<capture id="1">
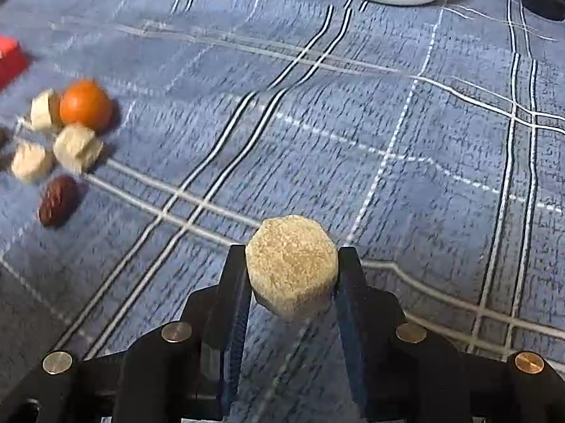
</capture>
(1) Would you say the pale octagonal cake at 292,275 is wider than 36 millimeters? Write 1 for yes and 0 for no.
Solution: 0
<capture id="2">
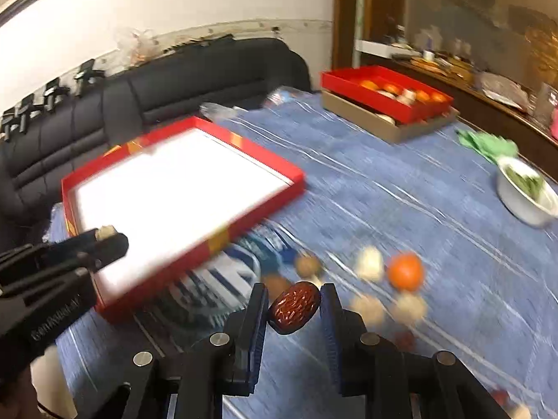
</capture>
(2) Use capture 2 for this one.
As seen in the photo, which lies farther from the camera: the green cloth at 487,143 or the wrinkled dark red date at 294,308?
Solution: I'd go with the green cloth.
